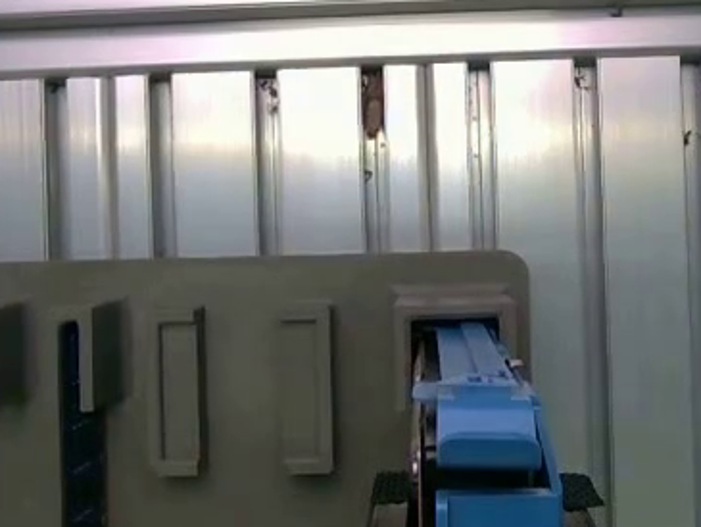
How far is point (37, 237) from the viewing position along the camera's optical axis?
0.984ft

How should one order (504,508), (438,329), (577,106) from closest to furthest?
(504,508)
(438,329)
(577,106)

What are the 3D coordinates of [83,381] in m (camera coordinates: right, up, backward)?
(-0.088, -0.039, -0.268)

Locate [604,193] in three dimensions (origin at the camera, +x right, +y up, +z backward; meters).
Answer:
(0.095, 0.026, -0.277)

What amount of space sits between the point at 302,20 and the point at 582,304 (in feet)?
0.493

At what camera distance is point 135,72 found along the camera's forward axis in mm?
294

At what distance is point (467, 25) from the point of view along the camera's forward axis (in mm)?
279

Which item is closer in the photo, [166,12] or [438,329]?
[438,329]

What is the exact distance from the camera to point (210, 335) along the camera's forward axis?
28.5 centimetres

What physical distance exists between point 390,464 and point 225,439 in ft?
0.198

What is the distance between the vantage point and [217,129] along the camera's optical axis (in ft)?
0.955

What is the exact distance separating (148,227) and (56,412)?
0.075m

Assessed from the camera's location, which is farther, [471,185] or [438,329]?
[471,185]

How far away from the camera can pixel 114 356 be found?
28.3cm

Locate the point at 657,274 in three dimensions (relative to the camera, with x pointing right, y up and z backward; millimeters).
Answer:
(115, -4, -277)

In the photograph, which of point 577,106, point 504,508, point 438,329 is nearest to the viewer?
point 504,508

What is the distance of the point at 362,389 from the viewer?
0.915 feet

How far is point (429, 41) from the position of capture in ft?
0.920

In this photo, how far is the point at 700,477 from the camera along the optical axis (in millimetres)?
280

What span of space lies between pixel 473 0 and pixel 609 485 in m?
0.189

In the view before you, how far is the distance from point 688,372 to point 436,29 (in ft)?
0.524

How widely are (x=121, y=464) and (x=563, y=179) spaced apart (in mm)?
193
